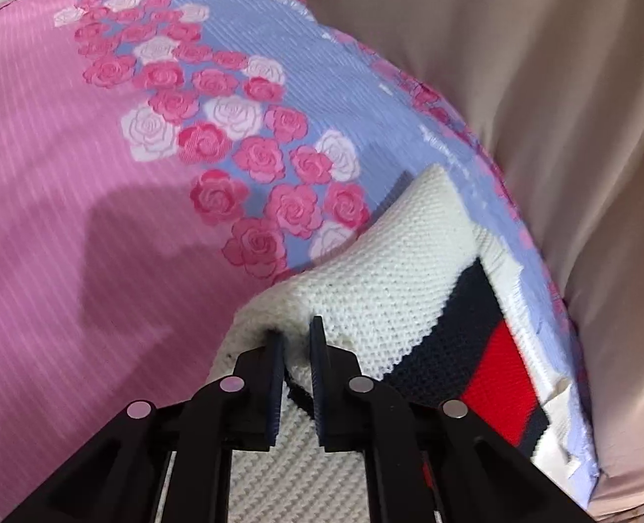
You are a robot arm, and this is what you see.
A string stretched from the point at (x=437, y=385) to the point at (x=312, y=459) would measure 79 mm.
The point at (x=208, y=164) sits deeper in the scene than the point at (x=148, y=465), by 92 mm.
Comparing the point at (x=170, y=74) with the point at (x=278, y=457), the object at greater depth is the point at (x=170, y=74).
The direct distance between the point at (x=170, y=74) and the point at (x=148, y=465) works out to 202 mm.
The point at (x=437, y=385) is at a depth of 154 mm.
From the lens, the point at (x=312, y=459) is about 119 mm away.
The distance from the point at (x=304, y=275) to the point at (x=208, y=164) is 77 mm.
The camera sees the point at (x=304, y=275) at a depth of 136 mm.
